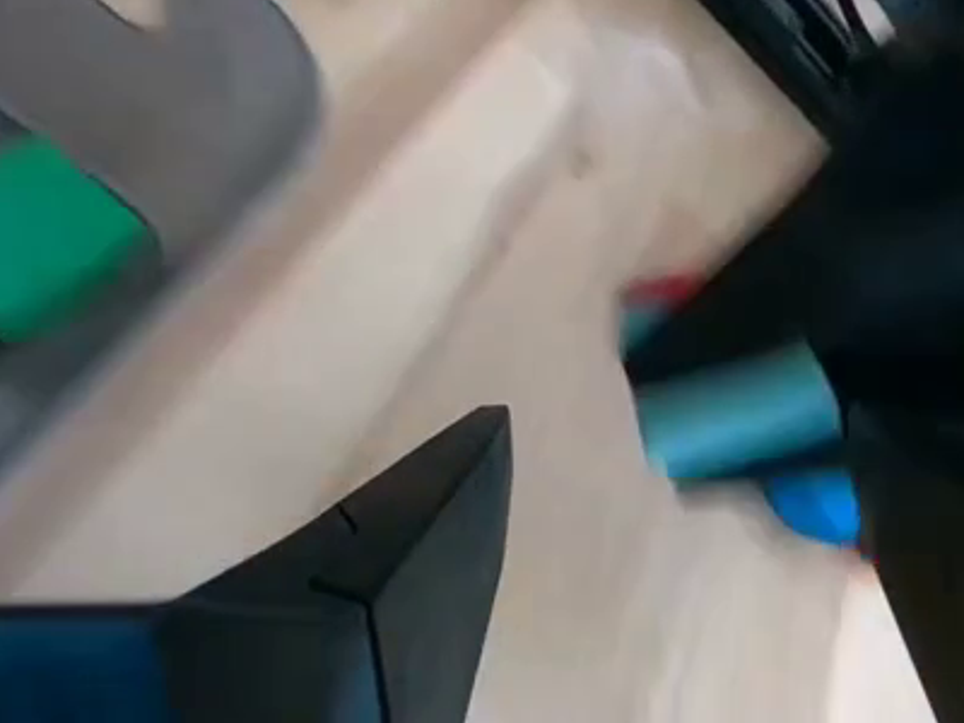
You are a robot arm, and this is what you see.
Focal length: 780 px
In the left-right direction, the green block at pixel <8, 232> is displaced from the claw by 13 centimetres left.
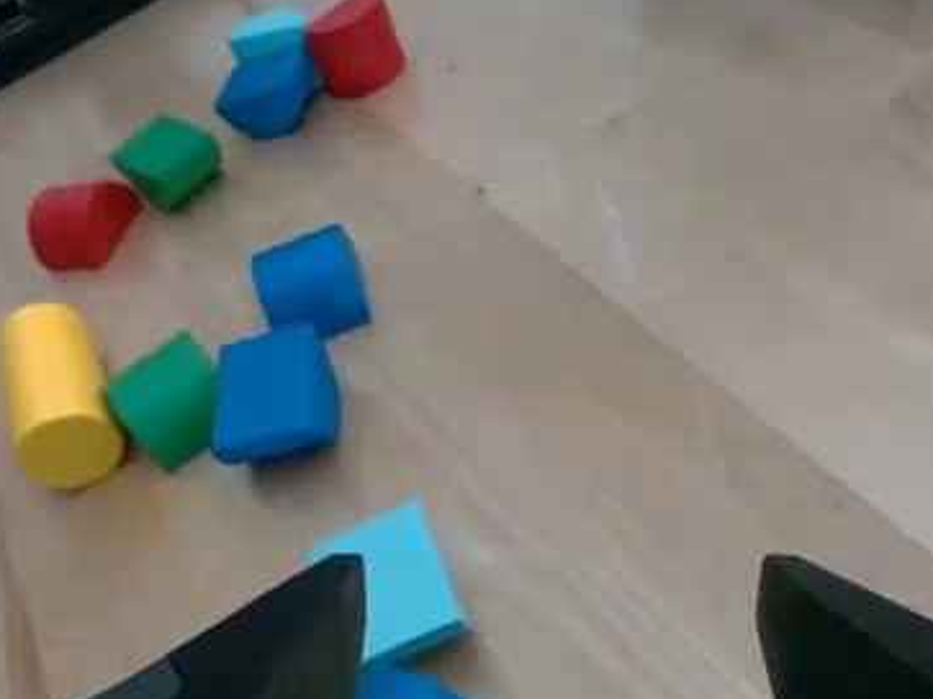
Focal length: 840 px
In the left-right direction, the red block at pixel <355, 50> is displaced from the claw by 6 centimetres left.
